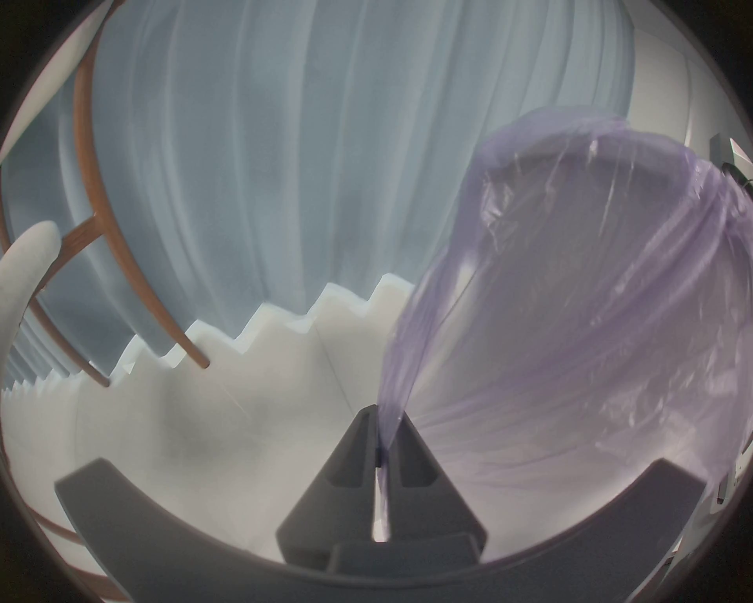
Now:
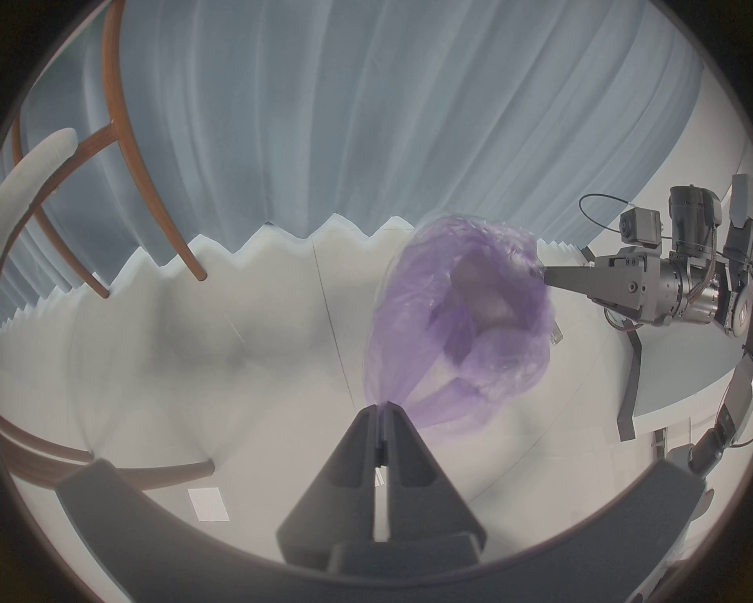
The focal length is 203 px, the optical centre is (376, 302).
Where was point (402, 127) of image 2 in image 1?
[382, 194]
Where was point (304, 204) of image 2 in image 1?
[300, 283]
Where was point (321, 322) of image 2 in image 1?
[336, 398]
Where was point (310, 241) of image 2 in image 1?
[310, 314]
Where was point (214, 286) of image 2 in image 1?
[218, 372]
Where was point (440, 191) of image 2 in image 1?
[425, 245]
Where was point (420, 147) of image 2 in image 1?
[400, 207]
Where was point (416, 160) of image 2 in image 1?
[398, 220]
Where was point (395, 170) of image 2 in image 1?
[382, 235]
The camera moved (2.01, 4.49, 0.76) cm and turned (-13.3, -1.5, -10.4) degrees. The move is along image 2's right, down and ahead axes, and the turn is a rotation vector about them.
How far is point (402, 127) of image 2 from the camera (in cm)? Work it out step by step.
Match in image 1: (382, 194)
Lens distortion: too large to triangulate
Depth by eye ≈ 32.8 cm
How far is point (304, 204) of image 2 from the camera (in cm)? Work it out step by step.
Match in image 1: (300, 283)
Lens distortion: too large to triangulate
Depth by eye ≈ 41.4 cm
